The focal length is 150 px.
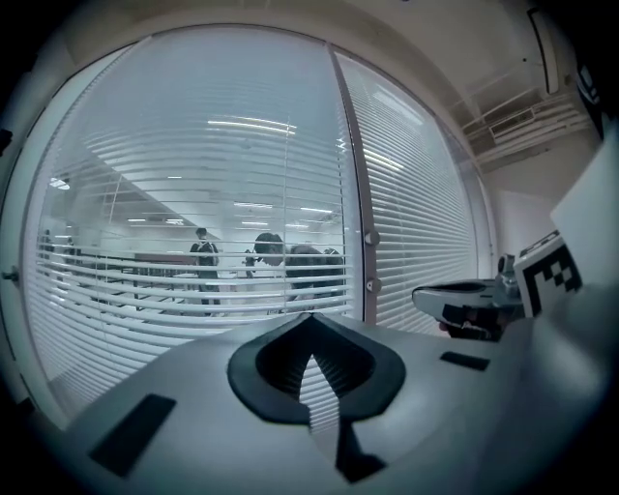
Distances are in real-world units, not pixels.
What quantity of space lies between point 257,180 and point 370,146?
12.88 inches

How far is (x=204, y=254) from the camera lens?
0.668ft

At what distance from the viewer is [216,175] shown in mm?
215

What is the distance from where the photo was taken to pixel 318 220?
273 millimetres

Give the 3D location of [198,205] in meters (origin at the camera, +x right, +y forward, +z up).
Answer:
(-0.183, 0.202, 0.067)

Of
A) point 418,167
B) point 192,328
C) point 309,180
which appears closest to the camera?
point 192,328

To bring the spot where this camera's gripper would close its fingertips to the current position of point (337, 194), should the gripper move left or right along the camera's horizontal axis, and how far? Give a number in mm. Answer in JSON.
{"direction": "right", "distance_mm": 48}

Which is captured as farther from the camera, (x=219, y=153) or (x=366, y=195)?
(x=366, y=195)

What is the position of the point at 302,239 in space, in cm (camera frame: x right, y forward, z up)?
(-1.4, 26.0, 1.2)

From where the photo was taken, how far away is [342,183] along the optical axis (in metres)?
0.300

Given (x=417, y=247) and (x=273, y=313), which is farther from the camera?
(x=417, y=247)

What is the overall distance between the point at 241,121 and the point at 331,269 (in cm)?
36.2

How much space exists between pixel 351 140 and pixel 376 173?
10.8cm

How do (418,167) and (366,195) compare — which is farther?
(418,167)

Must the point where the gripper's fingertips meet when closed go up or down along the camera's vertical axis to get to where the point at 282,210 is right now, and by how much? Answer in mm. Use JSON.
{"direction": "up", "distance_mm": 117}

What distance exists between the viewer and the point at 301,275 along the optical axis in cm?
25.6

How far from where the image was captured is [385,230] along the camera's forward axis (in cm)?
32.2

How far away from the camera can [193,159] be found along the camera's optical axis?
200mm

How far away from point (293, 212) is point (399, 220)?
0.283 metres

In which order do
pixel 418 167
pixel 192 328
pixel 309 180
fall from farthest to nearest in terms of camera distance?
pixel 418 167, pixel 309 180, pixel 192 328

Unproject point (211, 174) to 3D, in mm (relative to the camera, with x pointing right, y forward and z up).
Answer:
(-172, 212, 125)

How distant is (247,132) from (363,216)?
11.74 inches

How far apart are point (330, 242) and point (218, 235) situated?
198 mm

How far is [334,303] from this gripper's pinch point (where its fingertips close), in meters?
0.173

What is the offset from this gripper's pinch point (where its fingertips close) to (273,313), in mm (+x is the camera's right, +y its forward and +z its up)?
(-70, 119, -61)

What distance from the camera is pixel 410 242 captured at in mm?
361

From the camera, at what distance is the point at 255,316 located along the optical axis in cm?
22.0
